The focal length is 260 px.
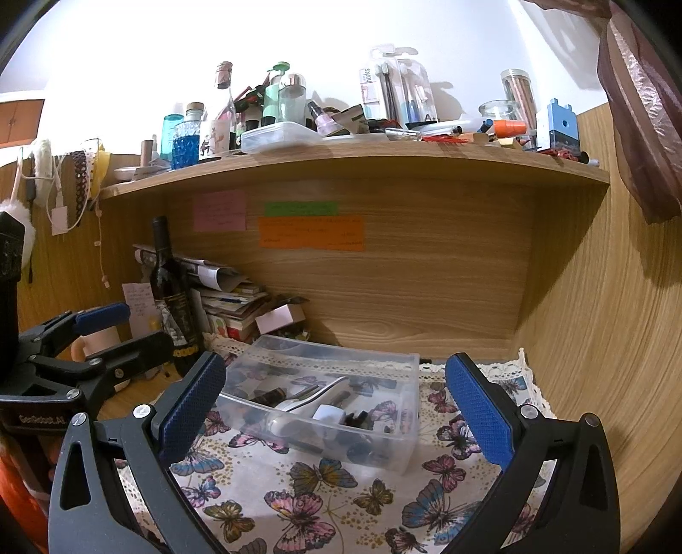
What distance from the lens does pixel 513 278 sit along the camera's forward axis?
40.4 cm

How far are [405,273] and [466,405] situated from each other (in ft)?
1.265

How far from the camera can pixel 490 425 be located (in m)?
0.067

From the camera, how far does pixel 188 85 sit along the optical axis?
18.43 inches

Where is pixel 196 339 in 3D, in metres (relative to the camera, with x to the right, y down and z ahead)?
(-0.246, 0.101, 0.414)

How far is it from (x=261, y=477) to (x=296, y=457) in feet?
0.170

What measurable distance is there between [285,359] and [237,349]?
9.5 cm

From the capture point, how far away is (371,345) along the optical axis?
51.3cm

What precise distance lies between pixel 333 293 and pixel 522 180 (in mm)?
384

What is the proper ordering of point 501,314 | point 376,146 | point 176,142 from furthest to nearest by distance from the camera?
point 501,314 > point 176,142 > point 376,146

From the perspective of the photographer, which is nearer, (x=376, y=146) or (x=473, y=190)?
(x=376, y=146)

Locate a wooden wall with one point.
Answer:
(596,320)

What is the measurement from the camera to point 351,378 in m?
0.425

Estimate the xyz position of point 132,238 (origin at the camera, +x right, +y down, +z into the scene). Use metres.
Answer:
(-0.429, -0.093, 0.431)

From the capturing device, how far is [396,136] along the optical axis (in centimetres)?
21.5

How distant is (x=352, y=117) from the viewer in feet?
0.654

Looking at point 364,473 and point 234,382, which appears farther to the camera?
point 234,382

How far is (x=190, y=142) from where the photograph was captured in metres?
0.293
